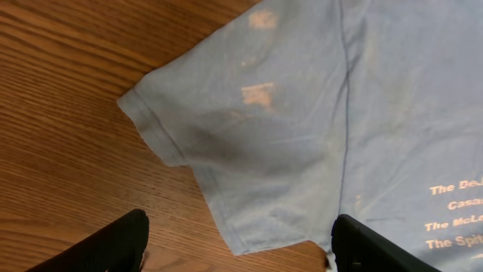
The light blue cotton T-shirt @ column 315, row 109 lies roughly 127 millimetres from the fingertips.
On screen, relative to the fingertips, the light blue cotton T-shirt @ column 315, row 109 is higher.
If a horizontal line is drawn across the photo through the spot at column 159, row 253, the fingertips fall above it.
